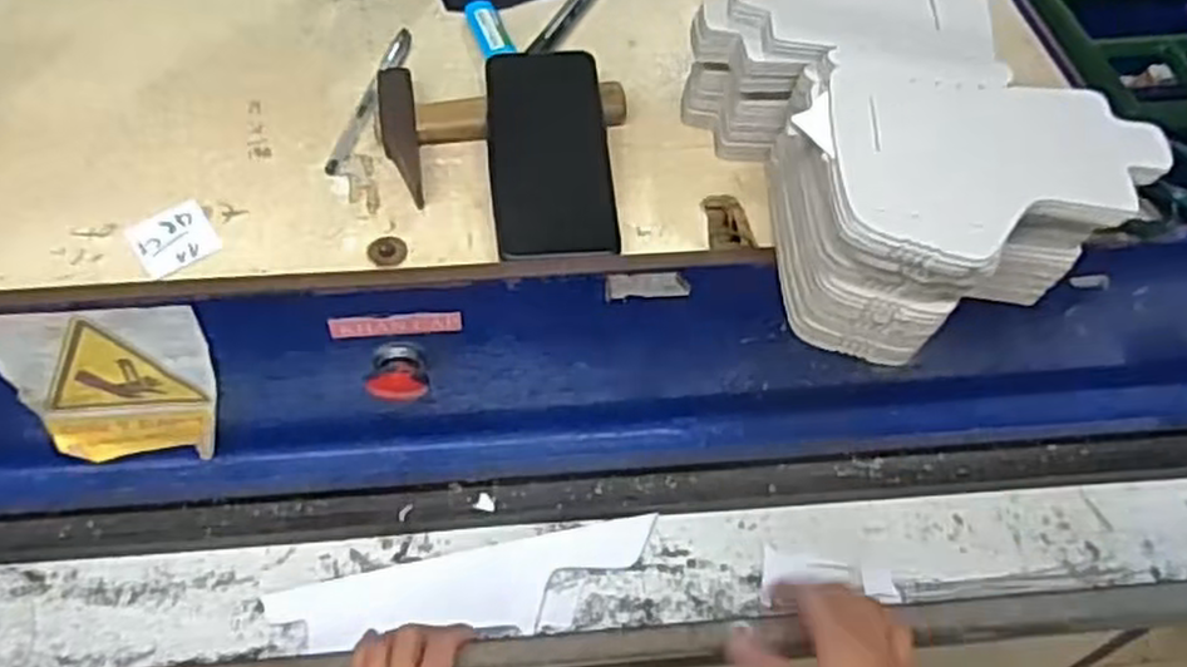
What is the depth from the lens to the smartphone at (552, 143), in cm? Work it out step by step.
Edges: (539, 53), (560, 255)
True size across the view ≈ 13.1 cm
Apparent size = sqrt((560 - 539)^2 + (255 - 53)^2) = 203 px
Focal length ≈ 920 px
Distance = focal length * true size / apparent size = 920 * 13.1 / 203 = 59.4 cm
